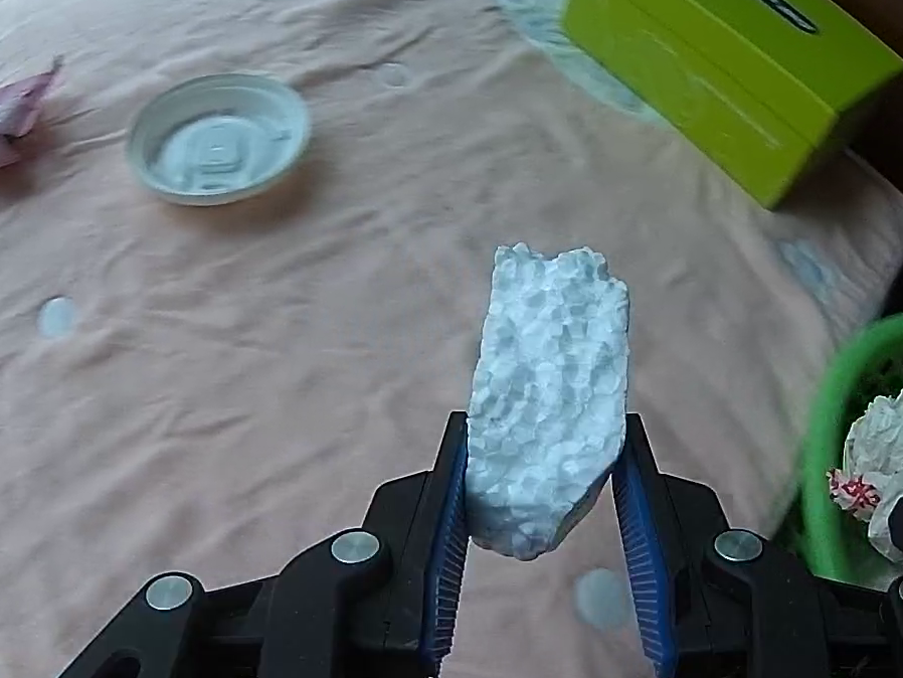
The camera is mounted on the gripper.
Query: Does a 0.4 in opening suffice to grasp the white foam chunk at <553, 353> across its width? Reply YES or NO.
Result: NO
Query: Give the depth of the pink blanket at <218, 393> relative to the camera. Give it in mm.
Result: approximately 214 mm
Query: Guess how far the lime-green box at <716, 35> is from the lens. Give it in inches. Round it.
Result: approximately 13 in
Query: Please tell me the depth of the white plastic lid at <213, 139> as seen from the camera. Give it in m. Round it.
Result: approximately 0.28 m
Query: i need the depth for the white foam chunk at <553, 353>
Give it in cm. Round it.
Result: approximately 11 cm
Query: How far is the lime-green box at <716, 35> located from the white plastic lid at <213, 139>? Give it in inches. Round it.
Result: approximately 11 in
